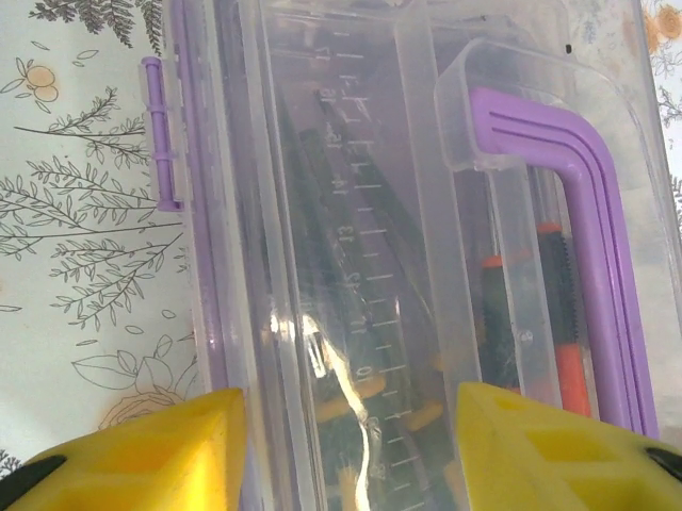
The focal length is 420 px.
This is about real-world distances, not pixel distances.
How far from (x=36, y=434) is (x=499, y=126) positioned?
0.684 ft

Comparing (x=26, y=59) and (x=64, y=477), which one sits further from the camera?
(x=26, y=59)

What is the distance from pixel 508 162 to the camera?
110mm

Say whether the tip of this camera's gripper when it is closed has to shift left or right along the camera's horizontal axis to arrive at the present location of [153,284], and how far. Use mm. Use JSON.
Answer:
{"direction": "left", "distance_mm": 89}

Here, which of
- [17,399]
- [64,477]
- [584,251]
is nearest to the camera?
[64,477]

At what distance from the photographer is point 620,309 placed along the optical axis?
122 millimetres

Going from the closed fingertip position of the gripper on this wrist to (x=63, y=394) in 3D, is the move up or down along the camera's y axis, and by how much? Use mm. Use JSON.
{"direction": "down", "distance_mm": 24}

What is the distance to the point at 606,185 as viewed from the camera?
12.4cm

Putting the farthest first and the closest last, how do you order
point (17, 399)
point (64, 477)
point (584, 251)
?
1. point (17, 399)
2. point (584, 251)
3. point (64, 477)

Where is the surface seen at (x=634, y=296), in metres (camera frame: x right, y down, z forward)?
(0.088, 0.012, 0.125)

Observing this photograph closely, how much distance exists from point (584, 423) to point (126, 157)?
0.656 ft

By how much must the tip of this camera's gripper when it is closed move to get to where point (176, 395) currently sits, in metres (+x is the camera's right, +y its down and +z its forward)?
(-0.079, 0.029, 0.095)

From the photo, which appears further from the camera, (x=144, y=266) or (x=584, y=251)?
(x=144, y=266)

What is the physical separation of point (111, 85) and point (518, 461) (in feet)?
0.710

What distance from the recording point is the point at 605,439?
0.217 feet

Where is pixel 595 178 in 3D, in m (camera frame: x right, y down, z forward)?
(0.074, -0.023, 0.122)

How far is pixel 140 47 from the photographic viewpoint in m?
0.196

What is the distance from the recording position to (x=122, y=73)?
0.193 metres

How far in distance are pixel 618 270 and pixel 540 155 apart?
0.043m

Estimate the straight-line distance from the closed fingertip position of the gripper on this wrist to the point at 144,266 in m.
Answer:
0.137

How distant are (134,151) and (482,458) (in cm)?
18.9

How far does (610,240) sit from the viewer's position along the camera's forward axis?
0.123 metres

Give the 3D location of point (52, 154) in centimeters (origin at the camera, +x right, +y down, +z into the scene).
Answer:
(-12.8, -4.4, 18.0)

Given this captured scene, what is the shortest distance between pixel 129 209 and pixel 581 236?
0.182m

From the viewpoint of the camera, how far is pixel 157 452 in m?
0.072

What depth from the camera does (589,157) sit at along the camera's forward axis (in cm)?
12.2

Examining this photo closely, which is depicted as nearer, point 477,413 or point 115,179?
point 477,413
